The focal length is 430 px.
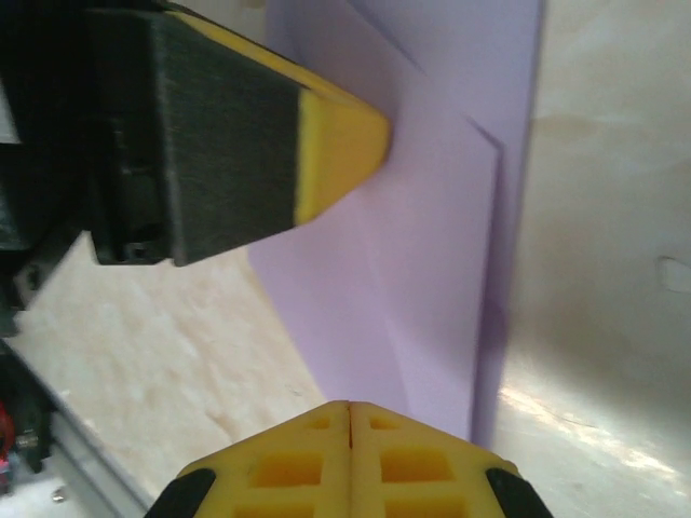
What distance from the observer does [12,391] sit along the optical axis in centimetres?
33.7

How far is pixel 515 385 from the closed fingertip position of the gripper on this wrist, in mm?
56

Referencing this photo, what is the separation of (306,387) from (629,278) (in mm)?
116

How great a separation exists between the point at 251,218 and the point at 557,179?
0.08m

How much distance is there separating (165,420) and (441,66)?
21.7cm

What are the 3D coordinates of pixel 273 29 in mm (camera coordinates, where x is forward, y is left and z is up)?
(155, 26, 86)

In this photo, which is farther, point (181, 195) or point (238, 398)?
point (238, 398)

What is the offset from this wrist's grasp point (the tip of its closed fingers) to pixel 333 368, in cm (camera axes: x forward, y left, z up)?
(6.5, 0.5, -0.4)

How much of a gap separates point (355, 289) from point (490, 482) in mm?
93

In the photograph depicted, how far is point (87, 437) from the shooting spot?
0.29m

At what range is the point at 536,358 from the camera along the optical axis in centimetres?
11.7

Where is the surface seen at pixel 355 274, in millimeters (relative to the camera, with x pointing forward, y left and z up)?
(148, -3, -4)

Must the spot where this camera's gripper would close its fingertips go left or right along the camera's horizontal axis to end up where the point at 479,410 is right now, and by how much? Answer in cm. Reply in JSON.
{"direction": "right", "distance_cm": 4.0}

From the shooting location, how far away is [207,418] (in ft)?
0.68

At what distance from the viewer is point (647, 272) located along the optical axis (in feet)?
0.33

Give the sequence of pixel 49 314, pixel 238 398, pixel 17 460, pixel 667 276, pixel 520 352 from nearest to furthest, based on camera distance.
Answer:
pixel 667 276, pixel 520 352, pixel 238 398, pixel 49 314, pixel 17 460

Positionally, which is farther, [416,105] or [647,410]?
[416,105]

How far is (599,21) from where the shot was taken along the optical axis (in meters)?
0.10

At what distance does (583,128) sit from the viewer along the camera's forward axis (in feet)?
0.34

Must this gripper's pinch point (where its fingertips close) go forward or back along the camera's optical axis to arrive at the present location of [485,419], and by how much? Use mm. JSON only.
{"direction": "forward", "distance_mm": 35}

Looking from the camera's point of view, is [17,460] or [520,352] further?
[17,460]

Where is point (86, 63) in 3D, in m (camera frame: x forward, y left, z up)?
(0.093, 0.057, 0.045)

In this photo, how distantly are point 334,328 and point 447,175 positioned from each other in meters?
0.07

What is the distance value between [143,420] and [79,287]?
0.311 ft

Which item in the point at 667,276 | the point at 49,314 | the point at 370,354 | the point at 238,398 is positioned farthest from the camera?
the point at 49,314

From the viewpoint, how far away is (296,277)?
163 mm

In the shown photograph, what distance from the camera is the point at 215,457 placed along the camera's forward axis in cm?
6.8
